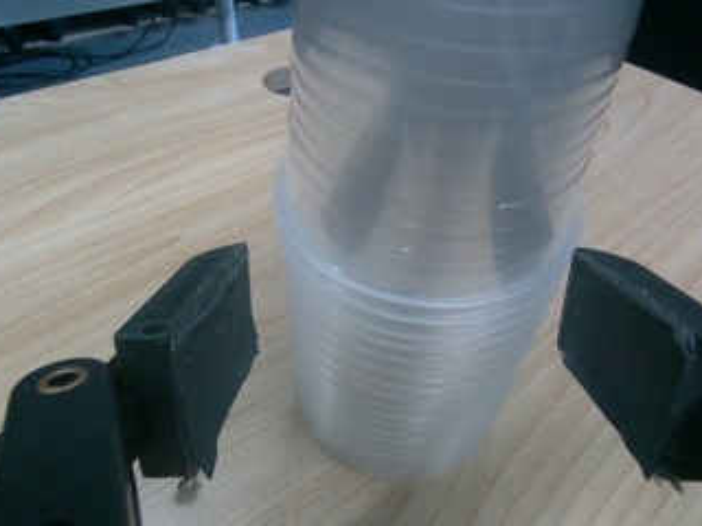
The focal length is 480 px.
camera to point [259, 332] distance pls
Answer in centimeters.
19.4

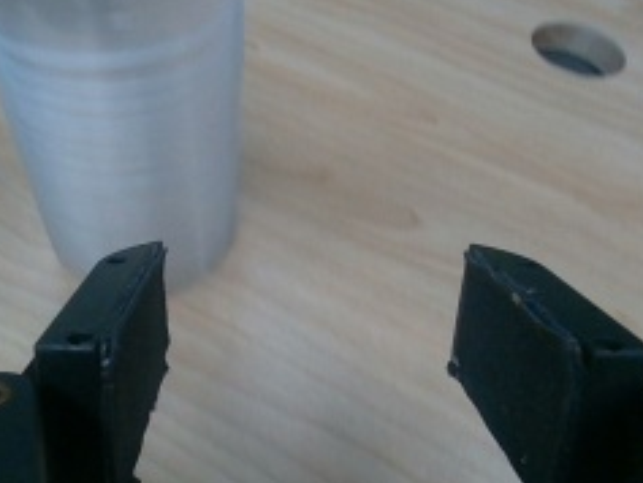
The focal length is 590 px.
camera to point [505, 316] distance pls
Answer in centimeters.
8.8

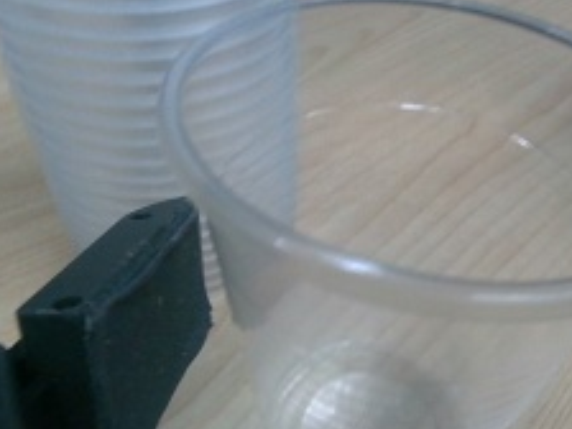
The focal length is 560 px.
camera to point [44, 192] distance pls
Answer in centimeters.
20.3

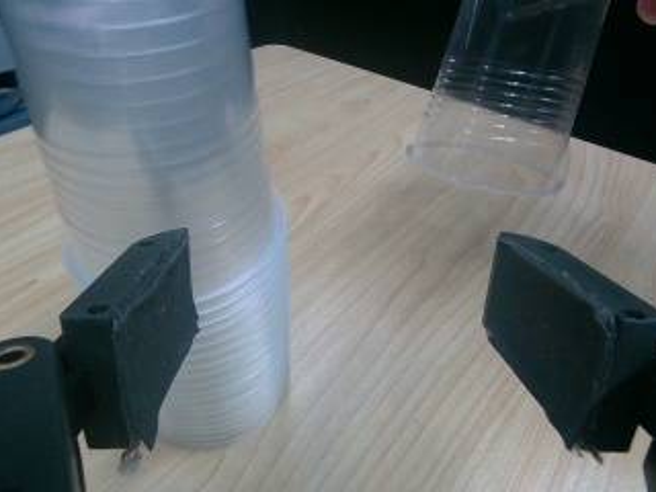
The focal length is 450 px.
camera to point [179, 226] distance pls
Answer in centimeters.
11.3

